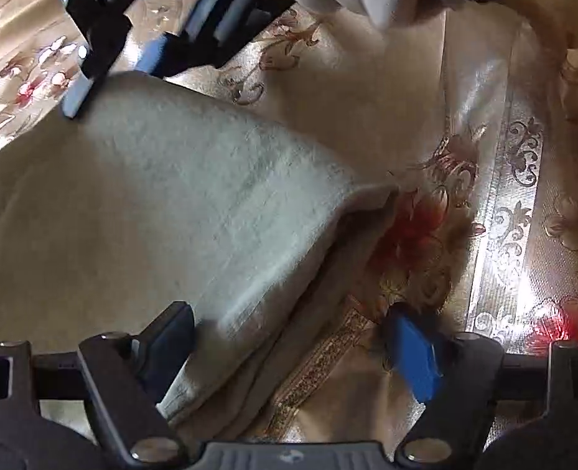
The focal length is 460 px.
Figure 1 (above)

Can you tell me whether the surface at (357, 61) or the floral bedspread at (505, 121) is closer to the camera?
The floral bedspread at (505, 121).
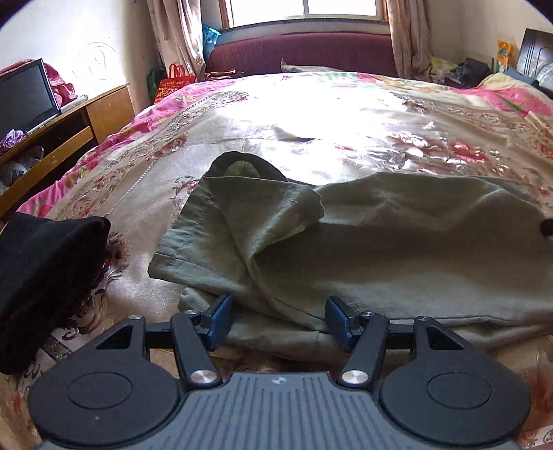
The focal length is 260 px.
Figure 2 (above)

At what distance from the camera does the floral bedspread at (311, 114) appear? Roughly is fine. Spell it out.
Forty-eight centimetres.
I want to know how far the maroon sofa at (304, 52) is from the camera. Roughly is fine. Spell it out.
One hundred sixty-five centimetres.
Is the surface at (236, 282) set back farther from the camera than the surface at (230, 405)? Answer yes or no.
Yes.
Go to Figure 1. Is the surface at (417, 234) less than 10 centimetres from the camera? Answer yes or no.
No.
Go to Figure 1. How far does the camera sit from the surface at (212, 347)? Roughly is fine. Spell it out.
Fourteen centimetres.
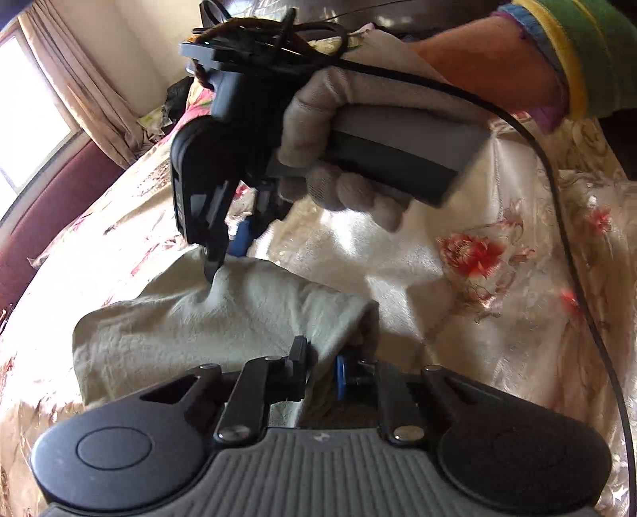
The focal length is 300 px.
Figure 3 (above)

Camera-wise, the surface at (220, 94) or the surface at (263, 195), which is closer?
The surface at (220, 94).
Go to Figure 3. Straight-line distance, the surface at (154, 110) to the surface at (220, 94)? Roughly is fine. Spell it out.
Two hundred nineteen centimetres.
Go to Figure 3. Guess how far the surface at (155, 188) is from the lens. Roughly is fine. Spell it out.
Fifty-nine centimetres.
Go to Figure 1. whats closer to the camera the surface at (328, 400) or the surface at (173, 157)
The surface at (328, 400).
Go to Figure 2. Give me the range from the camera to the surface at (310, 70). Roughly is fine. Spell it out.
One hundred fifty-six centimetres.
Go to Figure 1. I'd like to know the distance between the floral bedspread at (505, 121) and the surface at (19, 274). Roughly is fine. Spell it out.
Twenty-two centimetres.
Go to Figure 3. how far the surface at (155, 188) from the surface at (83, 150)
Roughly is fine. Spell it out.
One hundred sixty-four centimetres.
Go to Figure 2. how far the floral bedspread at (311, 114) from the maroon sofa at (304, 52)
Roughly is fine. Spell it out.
One hundred seventy centimetres.
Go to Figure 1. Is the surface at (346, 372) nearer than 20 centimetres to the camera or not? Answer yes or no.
Yes.
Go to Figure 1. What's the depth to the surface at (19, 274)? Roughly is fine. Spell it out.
Eighteen centimetres.
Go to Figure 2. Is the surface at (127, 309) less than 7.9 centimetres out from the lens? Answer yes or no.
No.
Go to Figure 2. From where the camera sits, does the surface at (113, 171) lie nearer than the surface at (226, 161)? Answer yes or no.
No.
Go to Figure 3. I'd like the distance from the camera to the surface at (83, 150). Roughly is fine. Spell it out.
One hundred forty-two centimetres.
